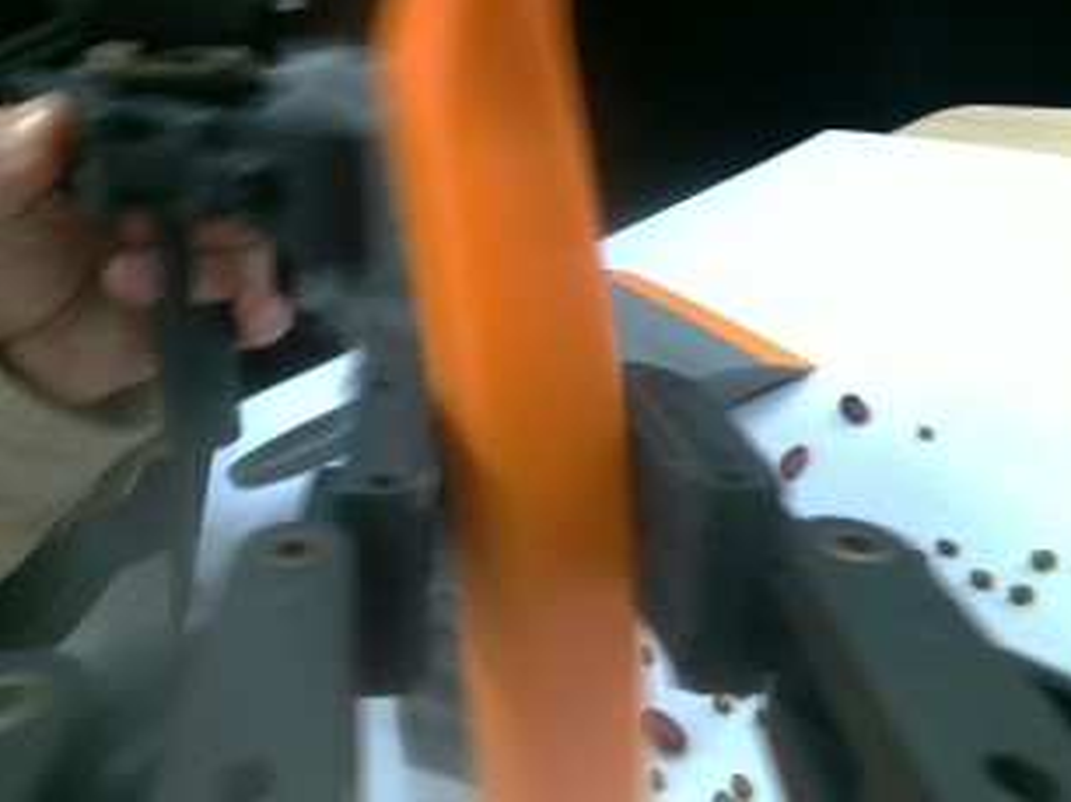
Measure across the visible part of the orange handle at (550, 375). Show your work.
Physical size ≈ 2.1 cm
Edges: (436, 391), (613, 367)
Size in the image = sqrt((613 - 436)^2 + (391 - 367)^2) = 179 px
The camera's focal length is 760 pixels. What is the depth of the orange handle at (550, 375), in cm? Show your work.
Depth = focal length * physical size / size in the image = 760 * 2.1 / 179 = 8.9 cm
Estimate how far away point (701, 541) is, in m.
0.073
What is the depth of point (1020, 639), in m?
0.192
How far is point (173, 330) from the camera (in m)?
0.214
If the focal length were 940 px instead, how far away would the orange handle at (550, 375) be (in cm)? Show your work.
Depth = focal length * physical size / size in the image = 940 * 2.1 / 179 = 11.0 cm
